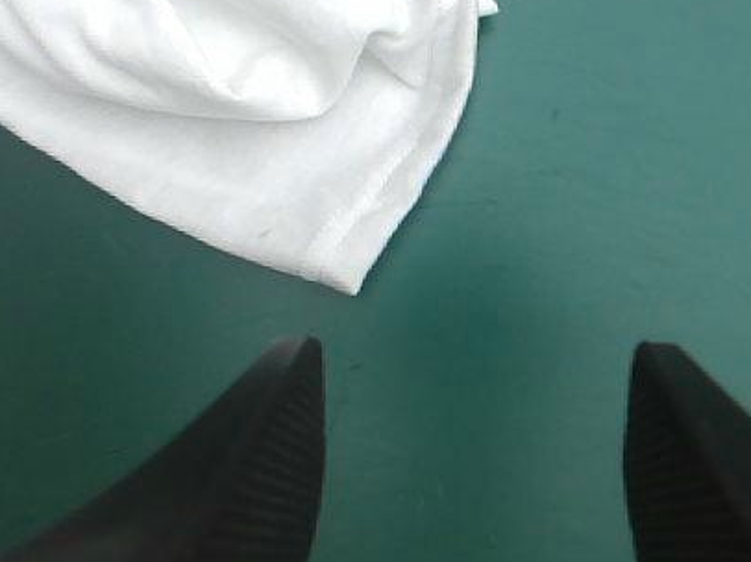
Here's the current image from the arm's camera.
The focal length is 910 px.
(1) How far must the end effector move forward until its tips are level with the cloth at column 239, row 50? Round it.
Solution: 0.19 meters
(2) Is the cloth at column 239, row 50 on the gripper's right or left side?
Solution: Left
